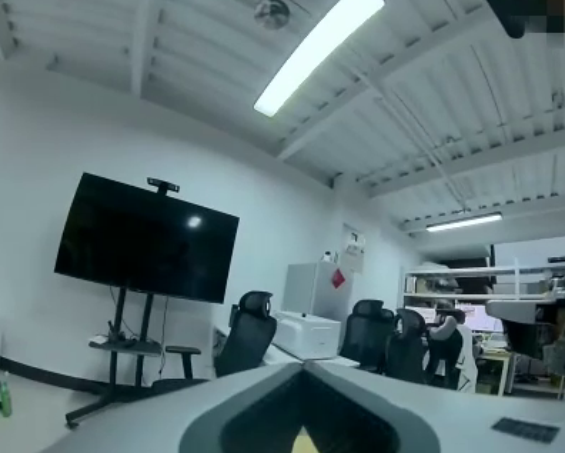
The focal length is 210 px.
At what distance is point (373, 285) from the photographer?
421.3 cm

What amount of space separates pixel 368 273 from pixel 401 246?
6.176 feet

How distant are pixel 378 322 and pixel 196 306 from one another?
2.286m

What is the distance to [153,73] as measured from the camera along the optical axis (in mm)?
2532

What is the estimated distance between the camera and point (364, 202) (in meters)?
4.511

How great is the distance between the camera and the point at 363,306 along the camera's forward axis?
98.70 inches

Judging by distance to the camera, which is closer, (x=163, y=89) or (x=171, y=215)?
(x=171, y=215)

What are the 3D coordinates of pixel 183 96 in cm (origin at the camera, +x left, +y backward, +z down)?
(151.9, -294.6, -198.0)

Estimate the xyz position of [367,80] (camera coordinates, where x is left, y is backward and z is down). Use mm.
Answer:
(-863, -1991, -1588)

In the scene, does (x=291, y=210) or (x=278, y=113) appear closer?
(x=278, y=113)

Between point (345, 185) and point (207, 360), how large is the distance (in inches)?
154.57

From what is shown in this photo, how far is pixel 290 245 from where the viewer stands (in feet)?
11.594

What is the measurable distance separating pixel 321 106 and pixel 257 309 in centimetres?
272.0

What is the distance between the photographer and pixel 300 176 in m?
4.002

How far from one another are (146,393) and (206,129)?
360.3 centimetres

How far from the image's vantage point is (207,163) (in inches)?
121.48

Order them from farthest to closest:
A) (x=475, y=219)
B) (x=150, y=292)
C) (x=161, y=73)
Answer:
(x=475, y=219), (x=161, y=73), (x=150, y=292)

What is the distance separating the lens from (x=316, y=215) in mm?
3989

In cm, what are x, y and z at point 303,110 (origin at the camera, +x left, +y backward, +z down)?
(-27.1, -294.3, -168.0)

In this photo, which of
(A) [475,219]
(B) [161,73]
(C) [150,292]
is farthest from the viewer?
(A) [475,219]

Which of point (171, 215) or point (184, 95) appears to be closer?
point (171, 215)

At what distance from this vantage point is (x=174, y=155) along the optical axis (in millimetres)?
2845

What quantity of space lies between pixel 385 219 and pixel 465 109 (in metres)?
3.265
